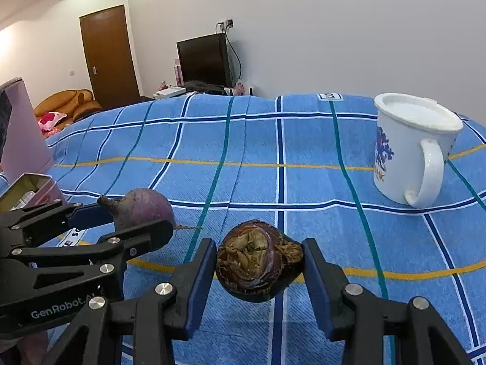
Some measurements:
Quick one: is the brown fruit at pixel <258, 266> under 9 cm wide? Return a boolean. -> true
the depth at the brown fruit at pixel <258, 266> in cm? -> It's roughly 10.1 cm from the lens.
